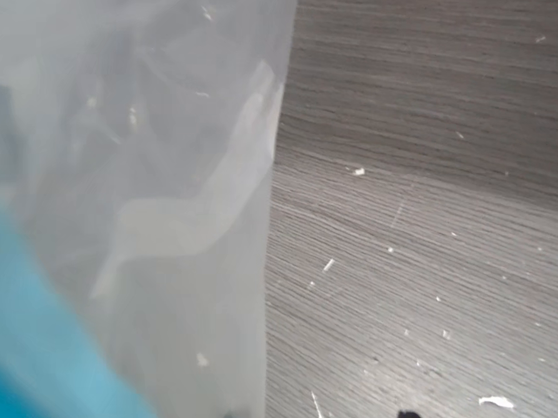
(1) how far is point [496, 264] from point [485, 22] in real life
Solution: approximately 117 millimetres
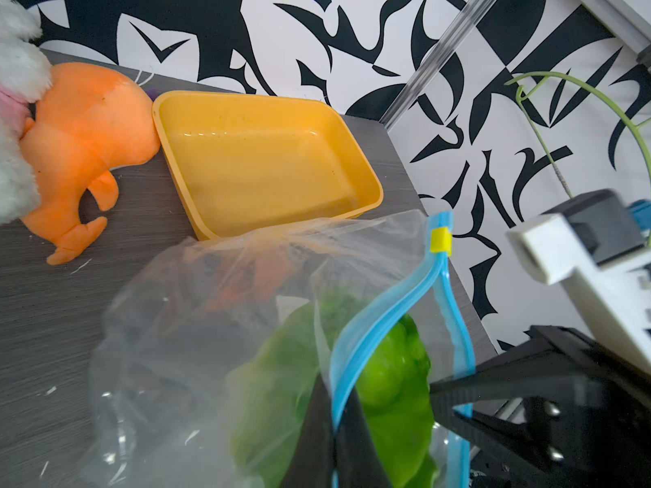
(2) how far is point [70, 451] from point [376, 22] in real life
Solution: approximately 755 millimetres
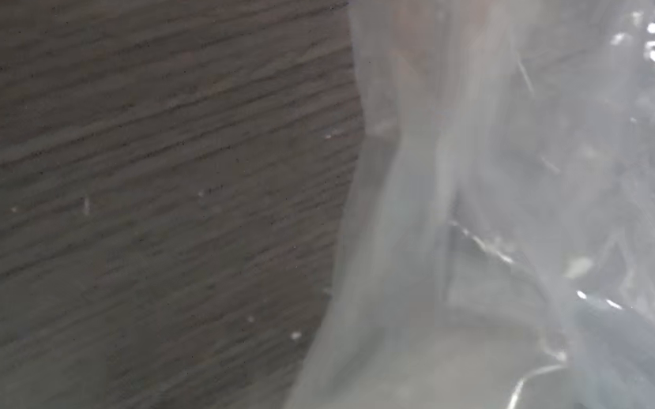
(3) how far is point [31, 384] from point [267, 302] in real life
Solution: approximately 46 millimetres
